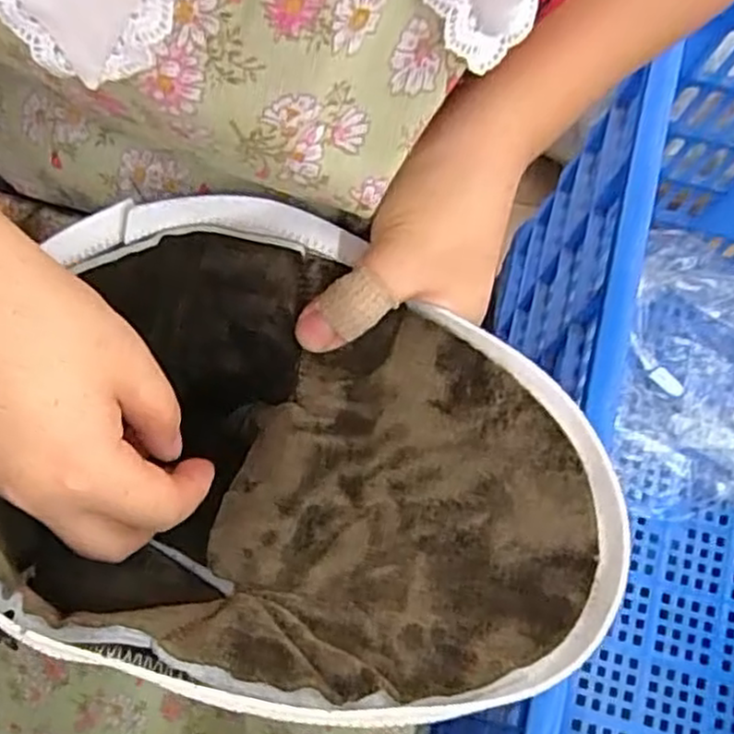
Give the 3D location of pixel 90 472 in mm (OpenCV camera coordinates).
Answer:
(-88, 34, 211)

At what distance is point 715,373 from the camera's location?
0.794m

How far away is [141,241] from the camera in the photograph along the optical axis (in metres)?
0.297

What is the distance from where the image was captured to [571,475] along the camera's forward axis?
276 millimetres

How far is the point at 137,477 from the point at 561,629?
15.0cm

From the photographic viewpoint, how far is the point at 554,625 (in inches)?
9.54

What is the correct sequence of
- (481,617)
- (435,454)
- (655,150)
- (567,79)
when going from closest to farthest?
(481,617) → (435,454) → (567,79) → (655,150)

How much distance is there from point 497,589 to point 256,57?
188 mm

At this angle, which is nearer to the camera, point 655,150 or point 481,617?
point 481,617

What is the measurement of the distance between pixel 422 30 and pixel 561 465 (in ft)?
0.504

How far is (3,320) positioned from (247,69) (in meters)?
0.105

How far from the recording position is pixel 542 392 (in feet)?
0.954

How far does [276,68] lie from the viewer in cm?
23.1

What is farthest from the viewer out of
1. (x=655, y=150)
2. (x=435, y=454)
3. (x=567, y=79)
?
(x=655, y=150)

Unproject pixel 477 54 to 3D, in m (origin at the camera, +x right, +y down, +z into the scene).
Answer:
(0.031, -0.095, 0.255)

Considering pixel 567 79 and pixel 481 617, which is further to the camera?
pixel 567 79

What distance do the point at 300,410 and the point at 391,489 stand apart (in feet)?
0.157

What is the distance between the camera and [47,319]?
0.205 meters

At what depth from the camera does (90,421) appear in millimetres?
211

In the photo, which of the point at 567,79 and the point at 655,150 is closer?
the point at 567,79

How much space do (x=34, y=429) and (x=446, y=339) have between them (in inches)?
6.51

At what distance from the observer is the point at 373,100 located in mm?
259

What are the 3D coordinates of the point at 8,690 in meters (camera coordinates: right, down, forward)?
(-0.225, 0.204, 0.394)
